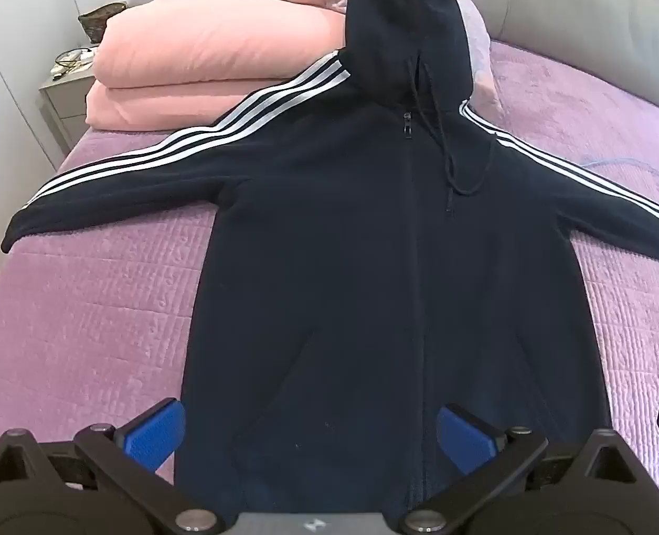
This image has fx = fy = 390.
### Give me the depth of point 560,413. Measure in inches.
14.0

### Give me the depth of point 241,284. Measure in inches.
17.3

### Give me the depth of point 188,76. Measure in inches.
21.5

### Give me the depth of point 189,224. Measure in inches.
19.7

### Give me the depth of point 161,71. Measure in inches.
21.3

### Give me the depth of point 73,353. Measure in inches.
15.5

